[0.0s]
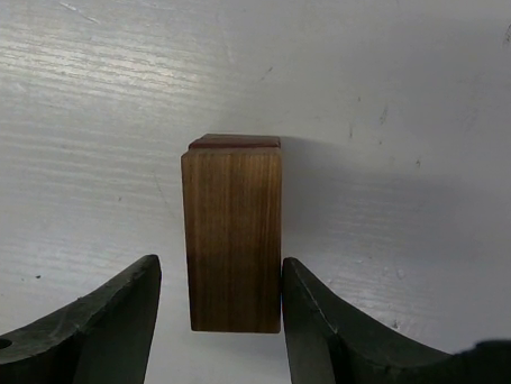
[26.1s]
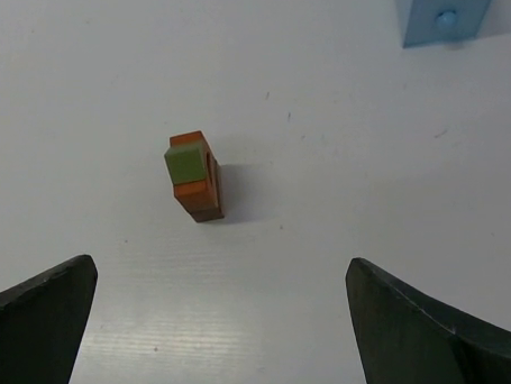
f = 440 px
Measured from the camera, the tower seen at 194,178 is 37 cm away.
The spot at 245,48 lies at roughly 51 cm from the camera.
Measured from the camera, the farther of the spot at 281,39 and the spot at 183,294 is the spot at 281,39.
